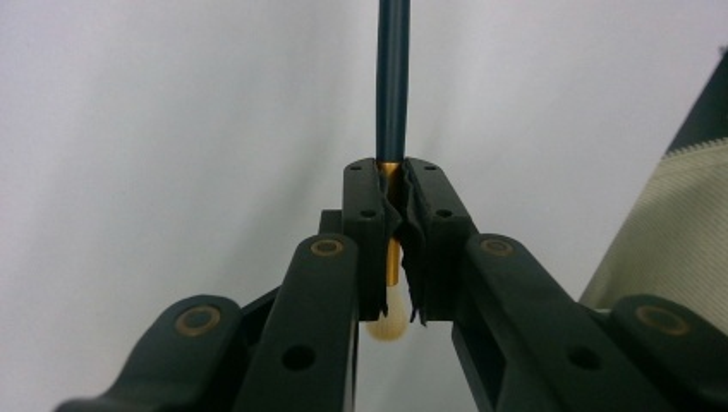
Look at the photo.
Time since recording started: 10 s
[request] Which of the two, pixel (91, 273) or the dark-handled brush seen at (394, 103), is further from the camera?
[reply] Pixel (91, 273)
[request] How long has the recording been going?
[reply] The recording has been going for 10 seconds.
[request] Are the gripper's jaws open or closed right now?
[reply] Closed around an object
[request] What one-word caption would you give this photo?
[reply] Gripping
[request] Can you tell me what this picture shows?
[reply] A black robotic gripper holds a brush with a dark handle, a gold-coloured metal section and pale bristles over a plain whitish surface, with beige fabric at the right edge.
